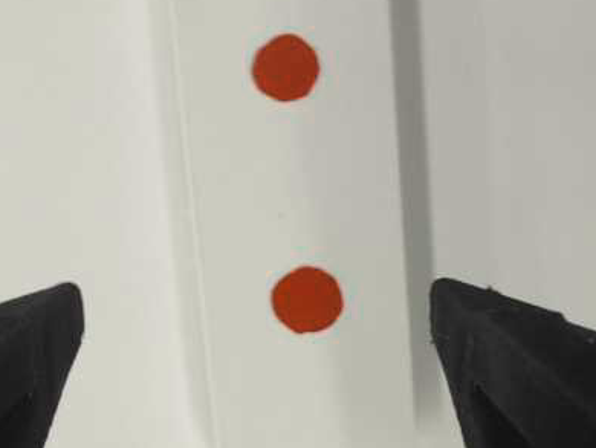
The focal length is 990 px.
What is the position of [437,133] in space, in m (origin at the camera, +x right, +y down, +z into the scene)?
(0.040, -0.026, 0.290)

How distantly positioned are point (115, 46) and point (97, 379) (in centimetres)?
9.6

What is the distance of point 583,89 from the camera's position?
295 mm

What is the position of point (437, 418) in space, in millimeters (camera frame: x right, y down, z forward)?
(43, 60, 305)

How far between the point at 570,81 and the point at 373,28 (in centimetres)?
7.1

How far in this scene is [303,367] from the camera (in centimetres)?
27.0

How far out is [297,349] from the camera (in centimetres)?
26.8

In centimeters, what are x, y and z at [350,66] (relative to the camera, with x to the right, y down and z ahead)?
(1.3, -4.0, 25.7)

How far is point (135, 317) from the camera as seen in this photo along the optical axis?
285 millimetres

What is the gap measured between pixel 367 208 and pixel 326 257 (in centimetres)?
1.7

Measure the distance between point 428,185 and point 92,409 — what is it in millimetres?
118

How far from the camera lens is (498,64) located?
0.953 feet

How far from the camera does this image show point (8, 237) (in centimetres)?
27.4

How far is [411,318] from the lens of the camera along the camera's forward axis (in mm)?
298

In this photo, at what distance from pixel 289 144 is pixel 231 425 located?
0.08 metres

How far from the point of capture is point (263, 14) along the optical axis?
25.1cm

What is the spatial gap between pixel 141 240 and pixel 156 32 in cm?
5.8

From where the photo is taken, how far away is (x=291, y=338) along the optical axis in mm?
268
